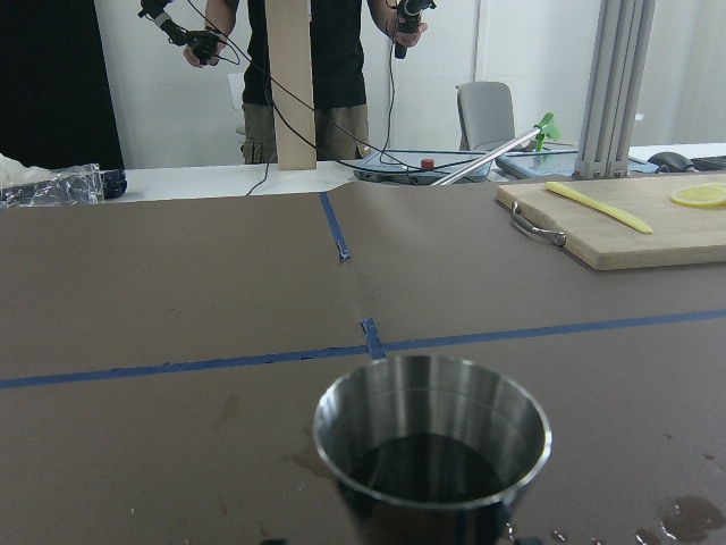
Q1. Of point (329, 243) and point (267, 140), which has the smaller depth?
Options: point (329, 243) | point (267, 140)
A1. point (329, 243)

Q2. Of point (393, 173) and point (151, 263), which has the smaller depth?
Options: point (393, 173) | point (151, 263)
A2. point (151, 263)

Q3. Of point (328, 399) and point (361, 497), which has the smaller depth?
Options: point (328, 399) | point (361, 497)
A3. point (361, 497)

